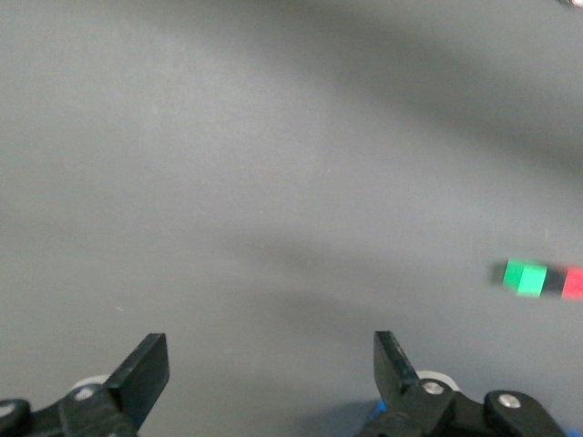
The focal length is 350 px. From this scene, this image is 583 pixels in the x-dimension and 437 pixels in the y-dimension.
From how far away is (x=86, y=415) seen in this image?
94mm

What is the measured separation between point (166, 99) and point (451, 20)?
1.236 ft

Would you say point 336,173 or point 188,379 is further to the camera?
point 188,379

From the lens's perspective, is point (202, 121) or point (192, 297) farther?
point (192, 297)

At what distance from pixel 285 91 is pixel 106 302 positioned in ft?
1.209

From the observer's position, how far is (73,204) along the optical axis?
446 mm

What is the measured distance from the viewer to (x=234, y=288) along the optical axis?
489 millimetres

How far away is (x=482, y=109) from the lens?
476 millimetres

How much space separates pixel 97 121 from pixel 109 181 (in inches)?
2.93

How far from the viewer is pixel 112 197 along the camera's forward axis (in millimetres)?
450

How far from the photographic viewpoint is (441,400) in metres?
0.100

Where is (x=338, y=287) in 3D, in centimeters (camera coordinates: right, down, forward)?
(6.3, 9.2, 50.4)

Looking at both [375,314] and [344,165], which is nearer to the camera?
[344,165]

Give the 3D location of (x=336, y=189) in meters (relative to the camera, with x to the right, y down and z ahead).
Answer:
(0.057, -0.044, 0.477)

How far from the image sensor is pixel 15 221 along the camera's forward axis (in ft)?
1.455

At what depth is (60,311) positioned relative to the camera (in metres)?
0.471

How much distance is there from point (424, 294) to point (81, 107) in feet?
1.716

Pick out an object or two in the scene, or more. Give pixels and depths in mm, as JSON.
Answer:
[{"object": "green cube", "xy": [526, 277], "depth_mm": 489}]
